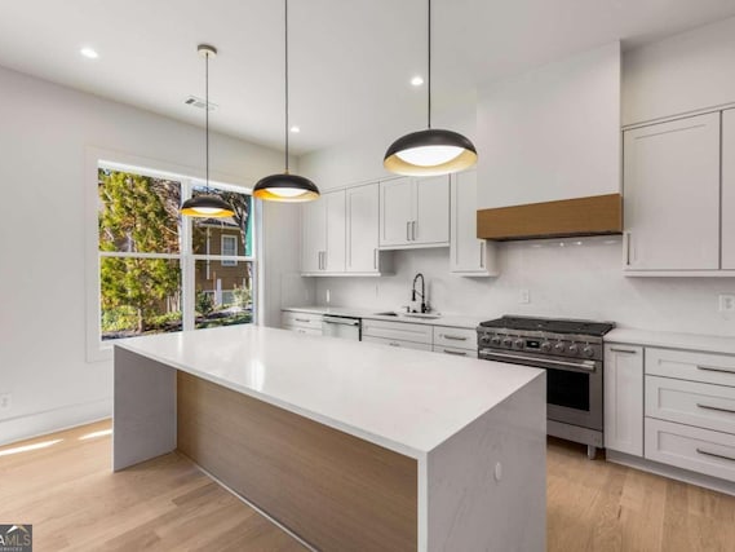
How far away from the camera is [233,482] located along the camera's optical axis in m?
2.28

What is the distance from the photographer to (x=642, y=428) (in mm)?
2478

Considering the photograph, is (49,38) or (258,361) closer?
(258,361)

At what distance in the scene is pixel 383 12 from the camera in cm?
231

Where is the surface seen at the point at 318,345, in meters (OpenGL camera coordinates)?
(-0.29, -0.41, -2.22)

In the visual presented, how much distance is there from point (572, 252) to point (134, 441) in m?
3.65

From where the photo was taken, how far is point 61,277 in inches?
125

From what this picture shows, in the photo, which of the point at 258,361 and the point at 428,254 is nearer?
the point at 258,361

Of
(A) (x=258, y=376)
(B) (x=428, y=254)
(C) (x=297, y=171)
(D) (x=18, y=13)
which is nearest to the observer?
(A) (x=258, y=376)

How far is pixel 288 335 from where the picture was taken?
256cm

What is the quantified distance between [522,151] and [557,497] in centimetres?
243

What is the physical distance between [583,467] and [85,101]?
4.93 meters

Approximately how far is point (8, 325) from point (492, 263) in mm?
4058

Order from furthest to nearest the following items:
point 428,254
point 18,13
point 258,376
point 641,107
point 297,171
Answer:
point 297,171, point 428,254, point 641,107, point 18,13, point 258,376

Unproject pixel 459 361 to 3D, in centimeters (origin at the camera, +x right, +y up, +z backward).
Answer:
(45, -42, -186)

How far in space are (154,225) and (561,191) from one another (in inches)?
151

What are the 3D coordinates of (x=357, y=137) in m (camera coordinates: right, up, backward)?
(-0.12, 1.63, -4.43)

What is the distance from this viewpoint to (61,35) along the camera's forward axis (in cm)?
249

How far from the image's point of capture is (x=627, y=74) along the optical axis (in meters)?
2.76

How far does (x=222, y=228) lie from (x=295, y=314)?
1364 millimetres

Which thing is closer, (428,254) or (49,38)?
(49,38)

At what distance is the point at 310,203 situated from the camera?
5.03m

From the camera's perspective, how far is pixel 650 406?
2453 mm
